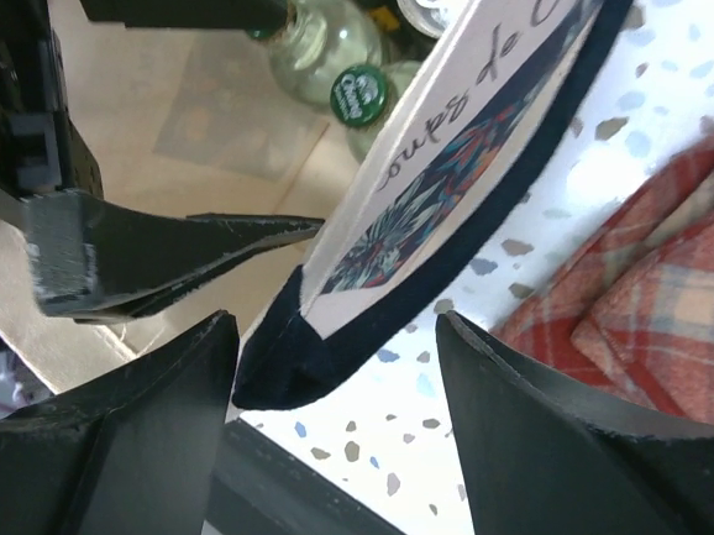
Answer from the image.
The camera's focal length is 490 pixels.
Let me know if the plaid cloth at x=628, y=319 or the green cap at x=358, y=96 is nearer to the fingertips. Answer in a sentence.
Looking at the plaid cloth at x=628, y=319 and the green cap at x=358, y=96, the one closer to the robot's fingers is the green cap.

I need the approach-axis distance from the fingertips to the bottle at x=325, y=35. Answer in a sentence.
The axial distance from the jaws to the bottle at x=325, y=35 is 16.6 centimeters.

